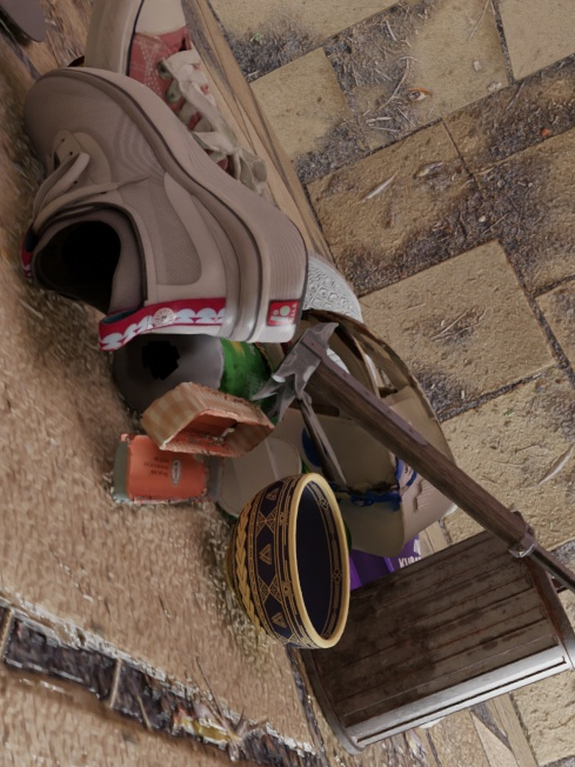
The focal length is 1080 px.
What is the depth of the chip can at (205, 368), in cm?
75.1
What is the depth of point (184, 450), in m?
0.62
